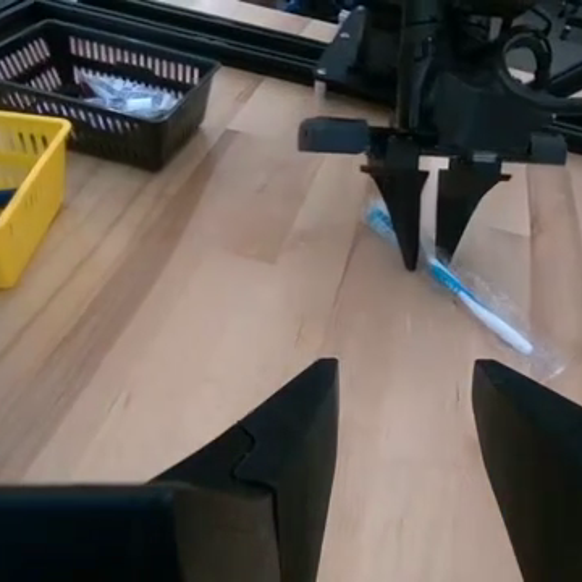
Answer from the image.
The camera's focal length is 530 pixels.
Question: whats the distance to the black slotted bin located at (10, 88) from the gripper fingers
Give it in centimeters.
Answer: Measured at the fingertips, my distance to the black slotted bin located at (10, 88) is 40 centimeters.

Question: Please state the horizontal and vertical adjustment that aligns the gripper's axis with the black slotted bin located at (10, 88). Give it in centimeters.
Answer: The alignment correction needed for the black slotted bin located at (10, 88) in the end effector's frame is 26 centimeters left and 7 centimeters up.

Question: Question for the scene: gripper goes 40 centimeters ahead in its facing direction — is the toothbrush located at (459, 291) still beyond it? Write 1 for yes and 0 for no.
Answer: 0

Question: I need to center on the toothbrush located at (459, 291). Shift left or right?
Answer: Compared with the jaws, the toothbrush located at (459, 291) is off to the right.

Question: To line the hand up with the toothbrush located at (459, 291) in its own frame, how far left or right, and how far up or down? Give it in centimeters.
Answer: The in-plane displacement from the gripper axis to the toothbrush located at (459, 291) amounts to 6 centimeters right and 6 centimeters down.

